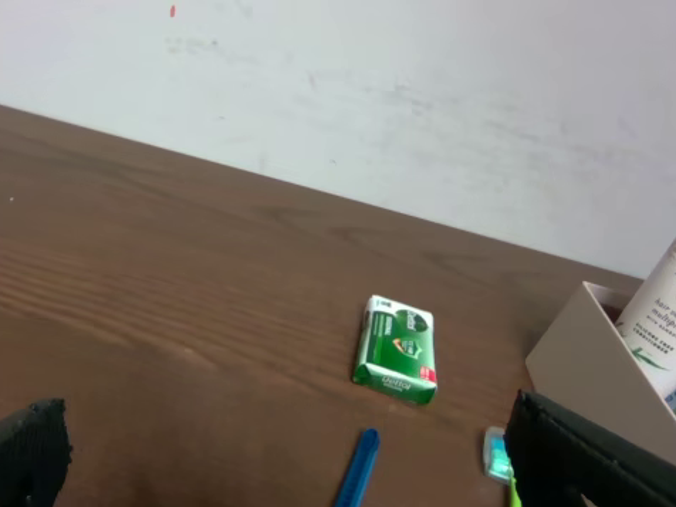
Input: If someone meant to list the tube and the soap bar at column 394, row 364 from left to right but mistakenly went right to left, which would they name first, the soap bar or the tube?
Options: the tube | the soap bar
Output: the tube
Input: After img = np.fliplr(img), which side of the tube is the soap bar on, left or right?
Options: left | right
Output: right
